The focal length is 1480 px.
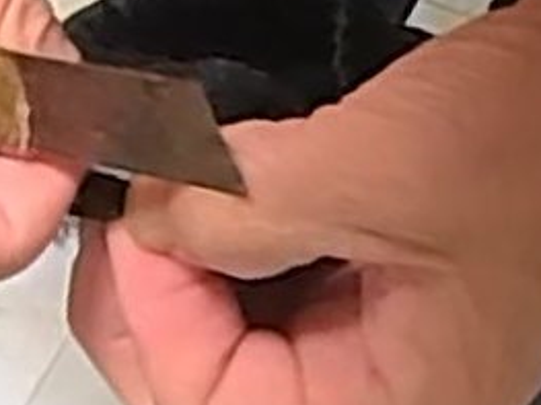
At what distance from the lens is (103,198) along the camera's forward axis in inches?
9.34

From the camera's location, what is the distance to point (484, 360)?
0.220 meters

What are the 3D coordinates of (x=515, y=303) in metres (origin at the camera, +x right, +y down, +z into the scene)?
(0.036, 0.015, 0.218)

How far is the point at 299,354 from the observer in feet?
0.769

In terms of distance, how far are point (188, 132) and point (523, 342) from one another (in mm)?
60

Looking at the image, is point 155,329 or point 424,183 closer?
point 424,183

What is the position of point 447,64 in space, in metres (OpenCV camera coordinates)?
(0.026, -0.020, 0.213)

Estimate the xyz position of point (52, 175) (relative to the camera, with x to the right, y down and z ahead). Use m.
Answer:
(-0.033, -0.004, 0.227)

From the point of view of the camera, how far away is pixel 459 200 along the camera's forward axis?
0.206 meters

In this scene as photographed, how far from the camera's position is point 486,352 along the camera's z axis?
0.220m

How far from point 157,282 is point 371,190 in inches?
1.79

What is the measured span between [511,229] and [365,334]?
31mm

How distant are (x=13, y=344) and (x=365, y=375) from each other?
0.942 meters

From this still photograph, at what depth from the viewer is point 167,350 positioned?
235 millimetres

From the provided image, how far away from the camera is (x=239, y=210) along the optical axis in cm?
21.1

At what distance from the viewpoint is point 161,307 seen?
236 millimetres

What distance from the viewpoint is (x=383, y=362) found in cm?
22.5

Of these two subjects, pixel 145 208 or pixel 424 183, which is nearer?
pixel 424 183

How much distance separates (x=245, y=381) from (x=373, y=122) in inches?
1.93

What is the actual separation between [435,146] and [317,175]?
0.017 metres

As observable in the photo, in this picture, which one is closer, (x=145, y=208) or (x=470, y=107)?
(x=470, y=107)
